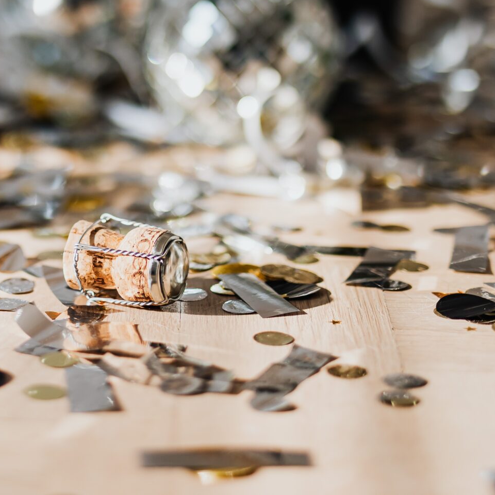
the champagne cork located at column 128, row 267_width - 26mm
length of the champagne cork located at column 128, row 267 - 47mm
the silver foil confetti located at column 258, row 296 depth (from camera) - 508mm
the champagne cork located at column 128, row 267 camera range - 498mm
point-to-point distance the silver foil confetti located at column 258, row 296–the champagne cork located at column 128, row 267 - 51mm
